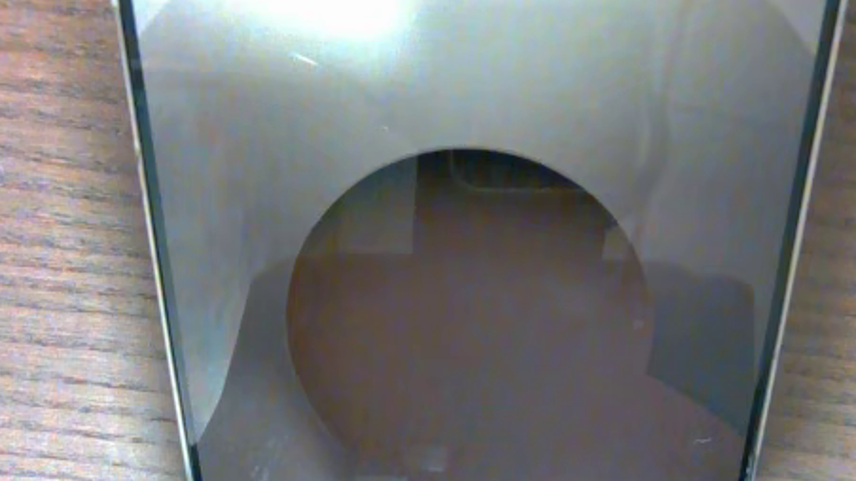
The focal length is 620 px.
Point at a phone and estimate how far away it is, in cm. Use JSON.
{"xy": [478, 171], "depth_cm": 7.8}
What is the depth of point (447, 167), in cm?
7.8
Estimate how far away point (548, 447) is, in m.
0.091
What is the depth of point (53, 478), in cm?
9.4
